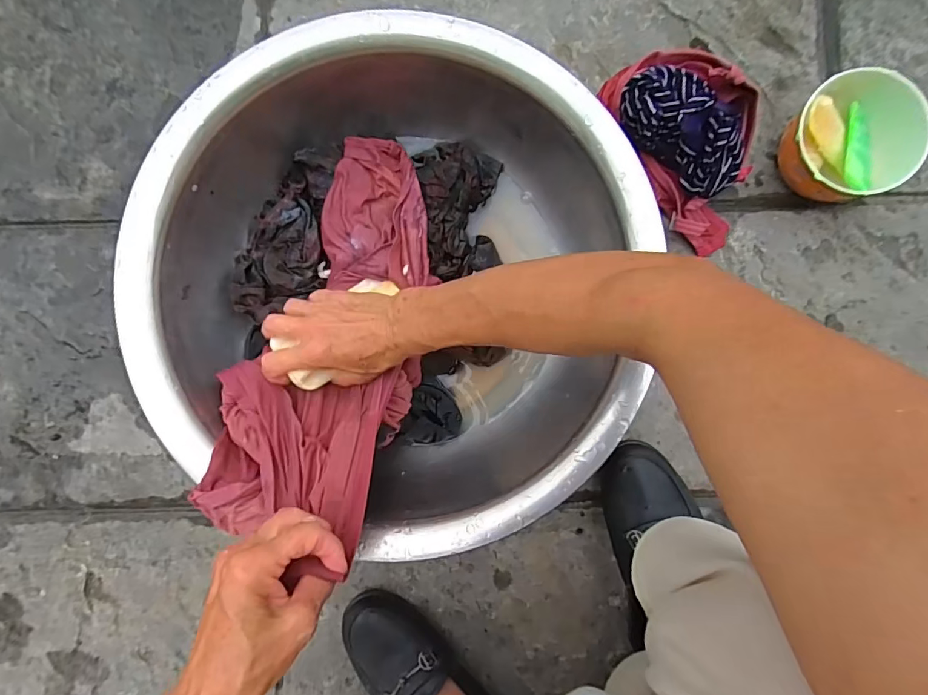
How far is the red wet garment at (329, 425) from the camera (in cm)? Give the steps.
Edge pixels: (387, 138), (237, 535)
Actual span ≈ 35.9 cm
Span in the image = √((387 − 237)² + (535 − 138)²) = 424 px
Focal length ≈ 460 px
Distance from the camera = focal length × actual span / span in the image = 460 × 35.9 / 424 = 38.9 cm
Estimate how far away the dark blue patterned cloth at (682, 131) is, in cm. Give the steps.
Edge pixels: (629, 79), (739, 175)
Actual span ≈ 13.7 cm
Span in the image = √((739 − 629)² + (175 − 79)²) = 146 px
Distance from the camera = focal length × actual span / span in the image = 460 × 13.7 / 146 = 43.2 cm
